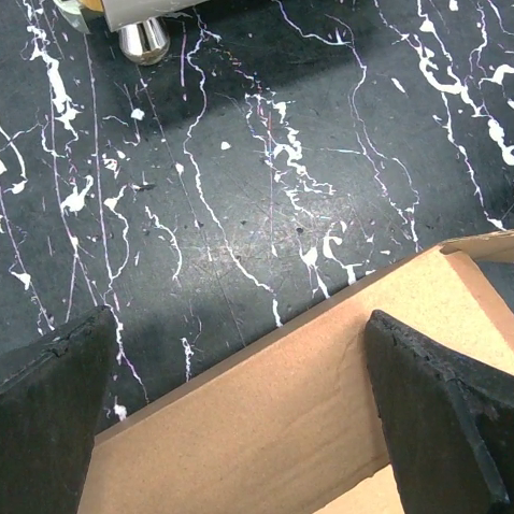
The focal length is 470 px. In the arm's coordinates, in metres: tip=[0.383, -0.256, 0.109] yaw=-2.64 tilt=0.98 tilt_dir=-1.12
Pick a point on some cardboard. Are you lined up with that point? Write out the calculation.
Cardboard: pixel (259, 441)
Spot straight below the gripper: (227, 313)
Gap right in the picture ≈ 0.006 m
Gap up in the picture ≈ -0.039 m
Picture right, in the arm's axes = (cos(yaw), sin(yaw)) = (cos(-2.64), sin(-2.64)) = (-0.877, -0.481)
Picture up, in the arm's axes = (-sin(yaw), cos(yaw)) = (0.481, -0.877)
Move = gap right × picture right + gap up × picture up = 0.006 × (-0.877, -0.481) + (-0.039) × (0.481, -0.877) = (-0.024, 0.031) m
Target = tip + move = (0.383, -0.256) + (-0.024, 0.031) = (0.359, -0.225) m
Distance to move = √((-0.024)² + 0.031²) = 0.039 m
Lined up (within 0.02 m)? 0.039 ≥ 0.02, so no
